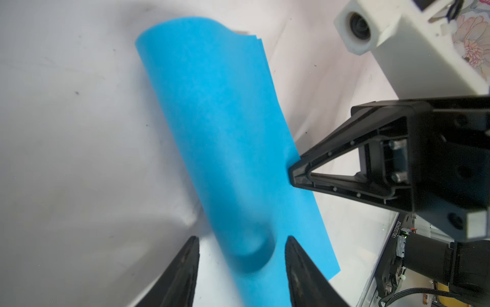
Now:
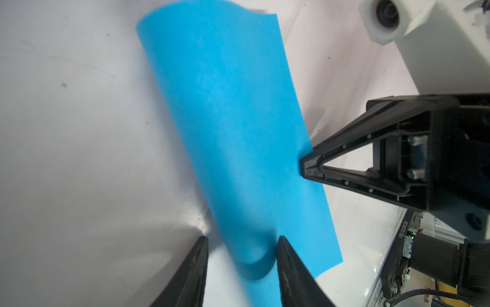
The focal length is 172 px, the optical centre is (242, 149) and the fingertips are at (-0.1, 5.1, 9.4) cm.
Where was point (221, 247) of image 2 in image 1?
[213, 239]
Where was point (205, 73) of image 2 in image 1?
[197, 83]
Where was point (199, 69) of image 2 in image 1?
[192, 80]
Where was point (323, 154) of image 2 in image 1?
[310, 162]
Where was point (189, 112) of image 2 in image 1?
[184, 117]
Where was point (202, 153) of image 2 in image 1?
[194, 153]
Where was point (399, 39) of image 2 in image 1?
[374, 50]
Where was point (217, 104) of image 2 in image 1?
[209, 111]
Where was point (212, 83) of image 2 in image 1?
[204, 93]
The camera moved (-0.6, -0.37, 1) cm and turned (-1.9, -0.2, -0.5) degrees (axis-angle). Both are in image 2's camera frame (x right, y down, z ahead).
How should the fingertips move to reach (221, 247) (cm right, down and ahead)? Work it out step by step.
Same point in image 1: (213, 239)
Lens distortion: small
With the camera's turn undone = (213, 239) rotated by (1.9, 0.2, 0.5) degrees = (213, 232)
Parallax in y = 232 − 247 = -15 px
Pixels from centre = 232 − 149 = 83 px
Depth = (focal length × move down − pixels from centre × move ahead) / parallax = (172 × (-0.37) − 83 × 1) / (-15) = (-63.64 − 83) / (-15) = -146.64 / (-15) = 9.8 cm
Right of the camera ≈ -1.2 cm
Down from the camera ≈ 5.2 cm
From the fingertips = (right, down, depth) − fingertips = (-1.2, 5.2, 9.8) − (-0.1, 5.1, 9.4) = (-1.1, 0.1, 0.4) cm
If I closed now, would that point be between the fingertips? yes
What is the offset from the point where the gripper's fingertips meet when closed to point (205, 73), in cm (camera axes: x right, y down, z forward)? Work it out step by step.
Same point in image 1: (197, 83)
Lens distortion: small
With the camera's turn undone = (197, 83) rotated by (1.9, 0.2, 0.5) degrees = (198, 76)
Parallax in x = 198 − 205 = -7 px, too small to triangulate
Depth by eye ≈ 7.6 cm
Right of the camera ≈ -1.6 cm
Down from the camera ≈ -3.1 cm
From the fingertips = (right, down, depth) − fingertips = (-1.6, -3.1, 7.6) − (-0.1, 5.1, 9.4) = (-1.5, -8.2, -1.8) cm
If I closed now, would that point be between the fingertips? no
